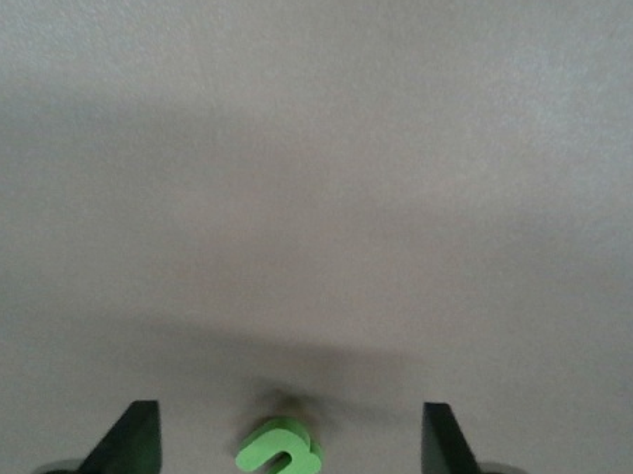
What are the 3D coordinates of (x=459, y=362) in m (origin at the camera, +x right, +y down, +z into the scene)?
(0.049, 0.043, 0.187)

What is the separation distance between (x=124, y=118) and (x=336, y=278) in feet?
0.281

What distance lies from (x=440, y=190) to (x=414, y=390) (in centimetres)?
7.1

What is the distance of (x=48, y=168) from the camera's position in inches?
7.01

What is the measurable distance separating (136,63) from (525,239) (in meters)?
0.136

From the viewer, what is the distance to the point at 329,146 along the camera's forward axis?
0.173 m

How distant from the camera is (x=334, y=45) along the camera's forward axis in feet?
0.548

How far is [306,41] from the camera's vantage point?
0.548 feet

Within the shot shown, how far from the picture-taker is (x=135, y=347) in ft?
0.623

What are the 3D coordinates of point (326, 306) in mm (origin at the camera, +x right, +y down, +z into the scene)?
(3, 23, 184)

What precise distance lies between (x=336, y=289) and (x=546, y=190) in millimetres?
76

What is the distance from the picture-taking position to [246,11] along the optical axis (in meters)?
0.166

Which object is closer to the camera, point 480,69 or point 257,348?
point 480,69

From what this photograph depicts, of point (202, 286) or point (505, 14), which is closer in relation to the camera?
point (505, 14)

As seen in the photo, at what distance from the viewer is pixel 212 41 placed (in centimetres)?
16.8

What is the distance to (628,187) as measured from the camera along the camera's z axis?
17.2cm

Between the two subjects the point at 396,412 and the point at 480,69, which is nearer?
the point at 480,69

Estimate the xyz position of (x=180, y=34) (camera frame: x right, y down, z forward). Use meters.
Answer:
(-0.042, -0.063, 0.168)

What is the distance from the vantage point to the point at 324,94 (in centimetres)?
17.0

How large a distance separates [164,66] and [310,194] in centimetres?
6.1
